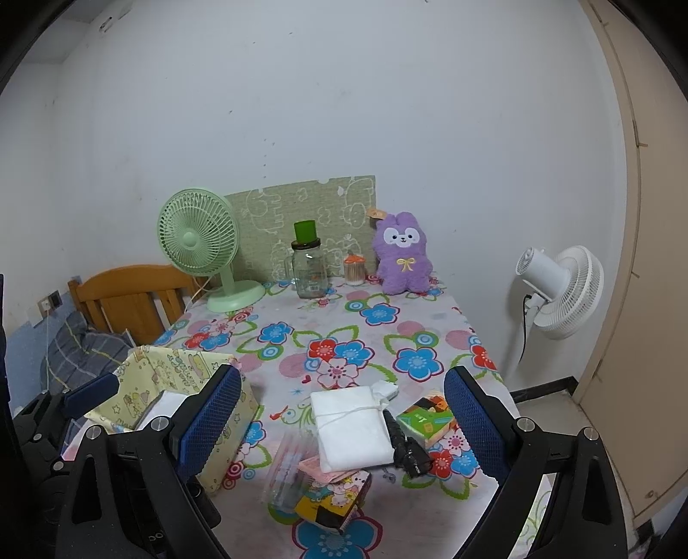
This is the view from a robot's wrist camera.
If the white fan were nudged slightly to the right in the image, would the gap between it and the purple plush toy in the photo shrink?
no

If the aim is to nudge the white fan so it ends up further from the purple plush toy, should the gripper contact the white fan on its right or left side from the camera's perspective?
left

